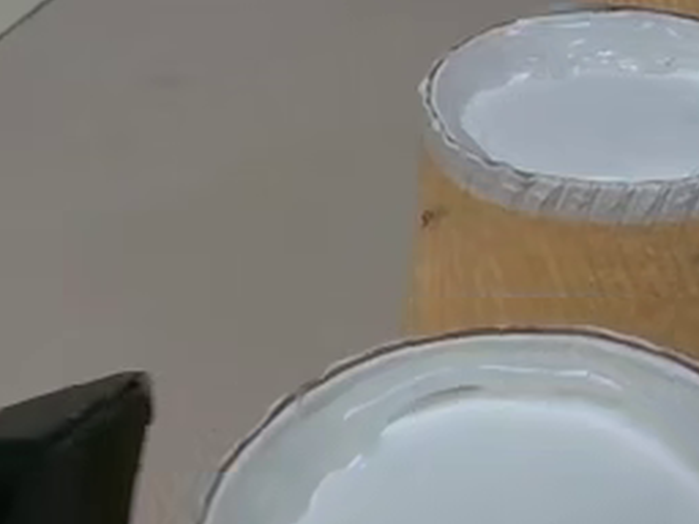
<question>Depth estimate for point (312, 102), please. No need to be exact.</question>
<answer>about 320 mm</answer>
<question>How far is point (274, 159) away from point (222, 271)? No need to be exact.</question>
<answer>about 52 mm</answer>
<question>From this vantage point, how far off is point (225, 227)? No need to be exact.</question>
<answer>about 267 mm</answer>
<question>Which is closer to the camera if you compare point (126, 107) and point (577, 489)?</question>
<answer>point (577, 489)</answer>
